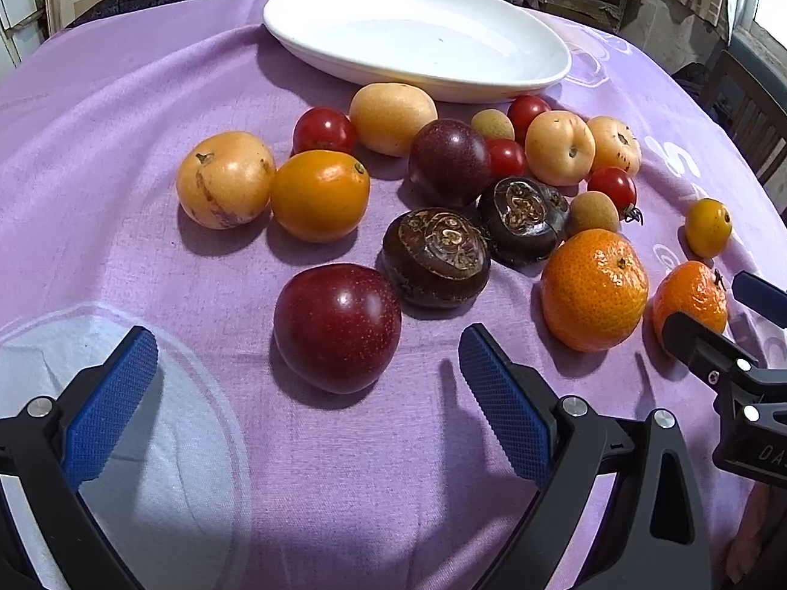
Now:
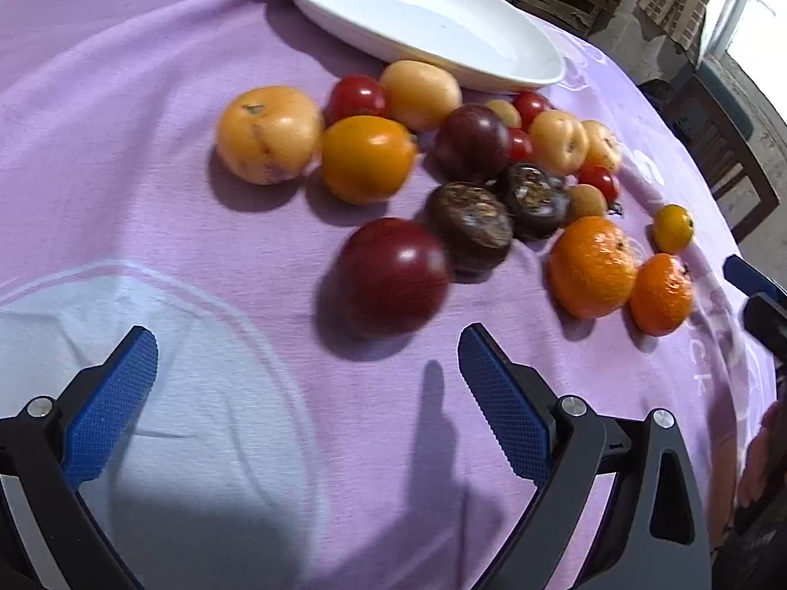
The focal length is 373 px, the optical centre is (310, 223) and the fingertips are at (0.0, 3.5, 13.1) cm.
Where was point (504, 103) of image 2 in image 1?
[495, 111]
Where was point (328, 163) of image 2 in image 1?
[276, 204]
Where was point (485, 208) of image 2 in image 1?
[450, 235]
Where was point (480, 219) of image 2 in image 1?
[443, 248]
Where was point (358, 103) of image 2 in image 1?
[319, 136]
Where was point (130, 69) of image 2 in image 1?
[125, 125]
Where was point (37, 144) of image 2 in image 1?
[44, 199]
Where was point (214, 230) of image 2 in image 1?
[179, 273]
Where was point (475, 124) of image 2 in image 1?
[441, 143]
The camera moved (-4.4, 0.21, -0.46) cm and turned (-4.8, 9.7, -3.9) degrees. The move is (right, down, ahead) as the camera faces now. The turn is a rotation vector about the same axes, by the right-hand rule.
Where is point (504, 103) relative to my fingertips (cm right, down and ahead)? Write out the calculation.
In image 1: (495, 111)
Lens distortion: too large to triangulate
Depth by eye ≈ 20.0 cm
Right of the camera ≈ 12.0 cm
Down from the camera ≈ -7.5 cm
From the fingertips = (right, down, depth) − fingertips = (12.0, -7.5, 20.0) − (0.0, 3.5, 13.1) = (12.0, -11.0, 6.9) cm
Between the fingers? no
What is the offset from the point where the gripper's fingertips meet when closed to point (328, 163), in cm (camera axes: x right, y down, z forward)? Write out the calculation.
In image 1: (276, 204)
Lens distortion: small
With the camera's turn undone = (276, 204) rotated by (4.8, -9.7, 3.9) degrees = (213, 167)
Shift in x = 213 − 328 = -115 px
Pixels from centre = 213 − 310 = -97 px
Depth = (focal length × move right − pixels from centre × move ahead) / shift = (373 × (-4.4) − (-97) × (-0.46)) / (-115) = (-1641.2 − 44.62) / (-115) = -1685.82 / (-115) = 14.7 cm
Right of the camera = (x − centre x) × depth / focal length = (328 − 310) × 14.7 / 373 = 0.7 cm
Down from the camera = (y − centre y) × depth / focal length = (163 − 223) × 14.7 / 373 = -2.4 cm
From the fingertips = (right, down, depth) − fingertips = (0.7, -2.4, 14.7) − (0.0, 3.5, 13.1) = (0.7, -5.9, 1.6) cm
Between the fingers? no
